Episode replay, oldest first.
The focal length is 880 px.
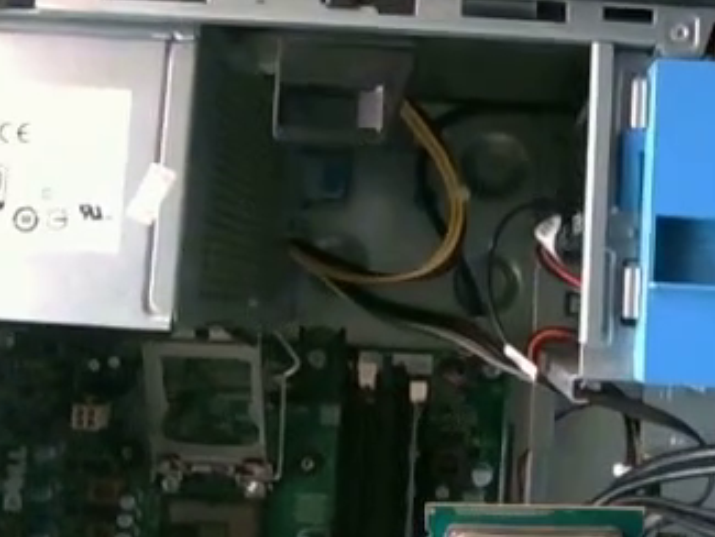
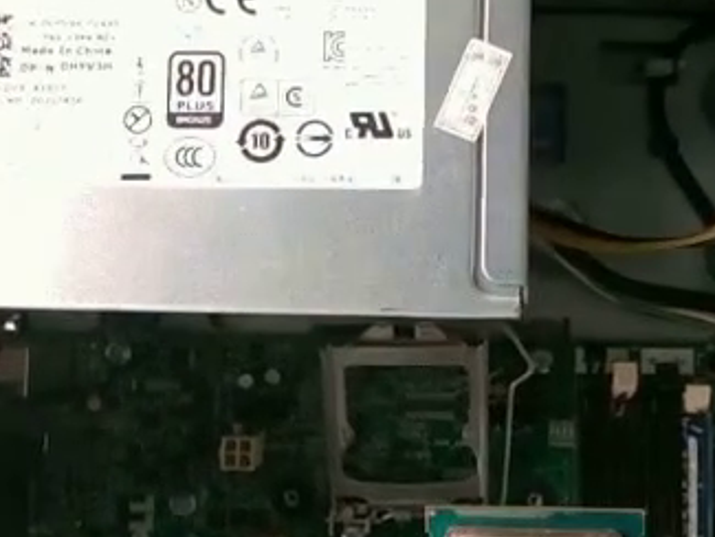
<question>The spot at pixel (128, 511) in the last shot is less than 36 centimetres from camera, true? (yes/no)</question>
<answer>yes</answer>
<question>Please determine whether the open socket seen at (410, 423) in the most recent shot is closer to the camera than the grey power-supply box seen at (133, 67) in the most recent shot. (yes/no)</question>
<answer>no</answer>
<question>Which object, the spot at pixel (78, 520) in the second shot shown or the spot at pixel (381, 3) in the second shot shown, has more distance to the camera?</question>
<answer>Of the pair the spot at pixel (78, 520) in the second shot shown and the spot at pixel (381, 3) in the second shot shown, the one farther out is the spot at pixel (78, 520) in the second shot shown.</answer>
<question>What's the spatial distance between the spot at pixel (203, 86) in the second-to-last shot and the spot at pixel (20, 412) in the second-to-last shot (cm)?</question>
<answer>The Euclidean distance from the spot at pixel (203, 86) in the second-to-last shot to the spot at pixel (20, 412) in the second-to-last shot measures 20.4 centimetres.</answer>
